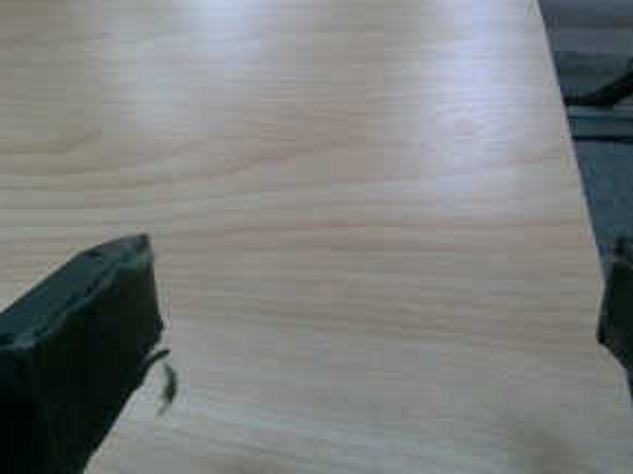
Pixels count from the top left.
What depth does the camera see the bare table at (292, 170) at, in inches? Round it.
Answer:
Close to 7 in.
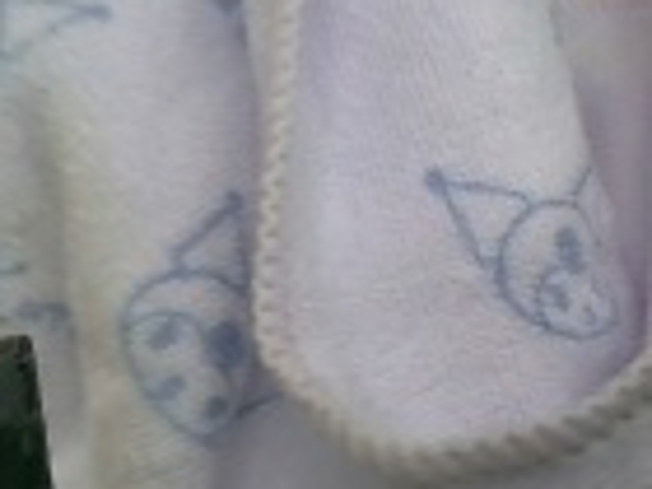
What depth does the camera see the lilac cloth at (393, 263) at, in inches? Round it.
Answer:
Close to 4 in.
